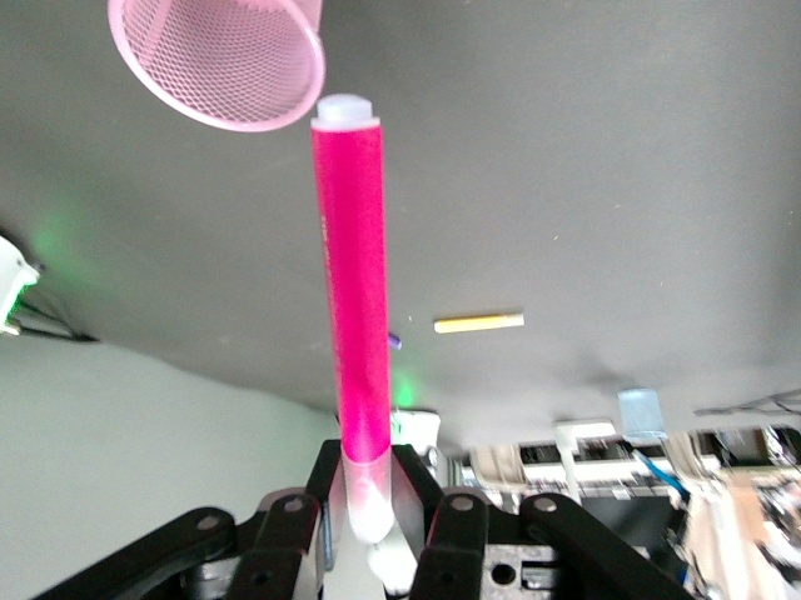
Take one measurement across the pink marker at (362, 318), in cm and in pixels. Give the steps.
Actual span ≈ 1.4 cm
Edges: (331, 320), (387, 317)
Span in the image = √((387 - 331)² + (320 - 317)²) = 56 px
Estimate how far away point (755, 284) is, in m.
0.599
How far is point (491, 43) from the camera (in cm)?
31.1
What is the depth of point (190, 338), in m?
0.792
